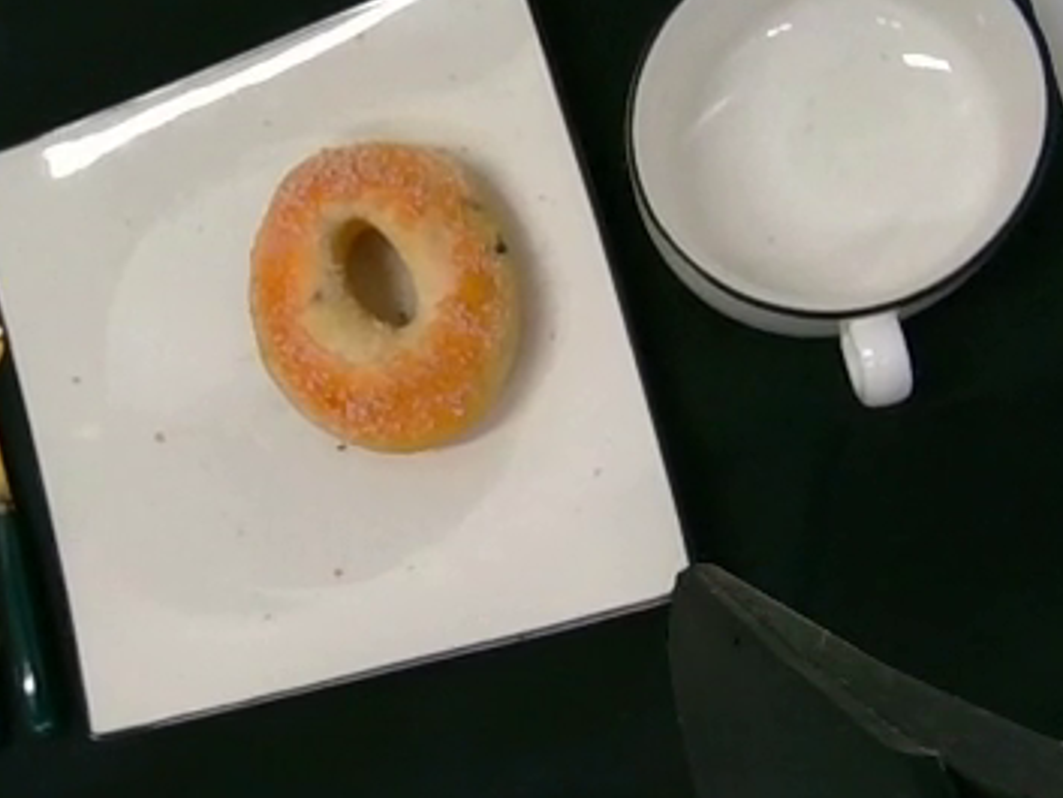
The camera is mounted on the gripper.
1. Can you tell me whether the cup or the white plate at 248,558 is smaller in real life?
the cup
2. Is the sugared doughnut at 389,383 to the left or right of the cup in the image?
left
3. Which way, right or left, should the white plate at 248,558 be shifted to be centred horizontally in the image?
right
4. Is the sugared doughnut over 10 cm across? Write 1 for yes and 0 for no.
0
